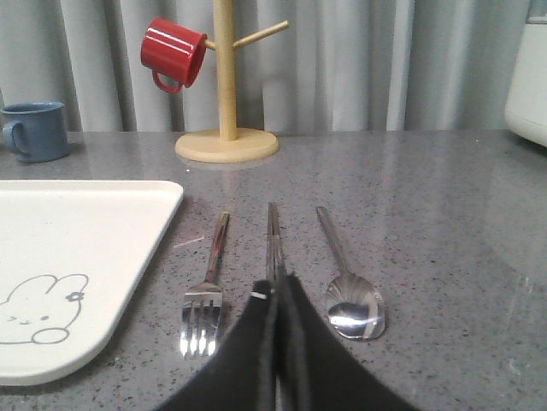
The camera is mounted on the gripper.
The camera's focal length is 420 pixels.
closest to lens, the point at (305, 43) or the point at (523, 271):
point at (523, 271)
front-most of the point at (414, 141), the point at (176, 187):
point at (176, 187)
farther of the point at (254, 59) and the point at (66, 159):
point at (254, 59)
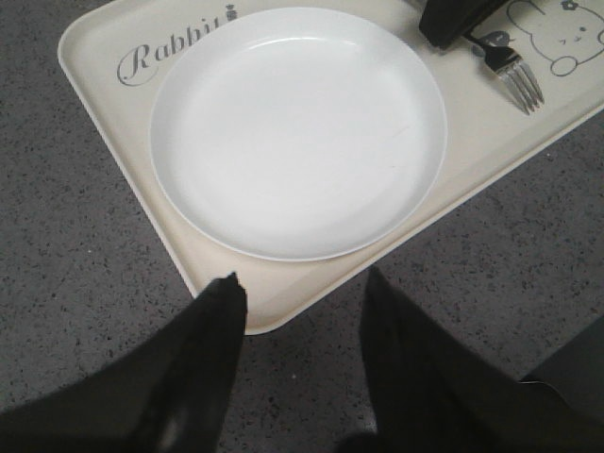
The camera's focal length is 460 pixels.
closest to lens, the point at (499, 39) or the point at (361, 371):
point at (361, 371)
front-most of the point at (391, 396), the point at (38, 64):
point at (391, 396)
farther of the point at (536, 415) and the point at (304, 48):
point at (304, 48)
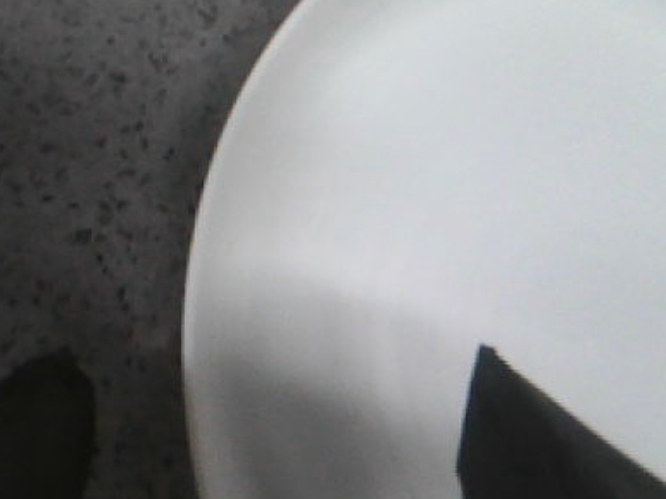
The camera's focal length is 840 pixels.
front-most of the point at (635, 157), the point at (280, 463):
point at (280, 463)
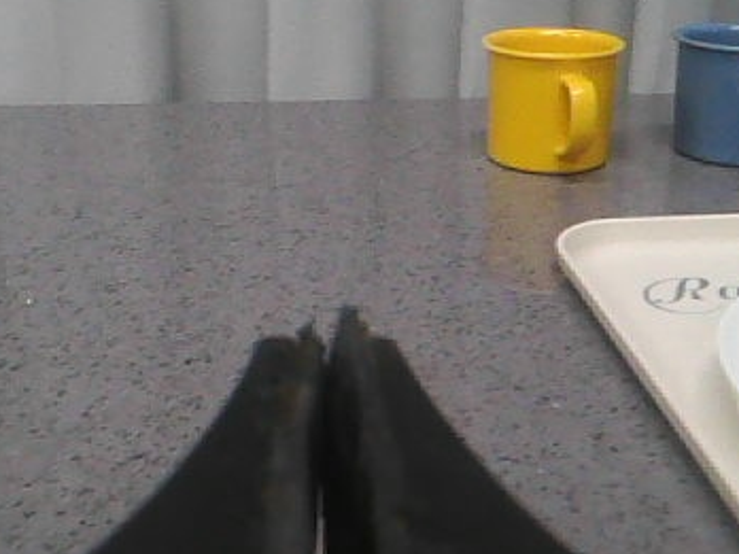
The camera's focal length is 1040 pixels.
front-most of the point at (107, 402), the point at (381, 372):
point at (381, 372)
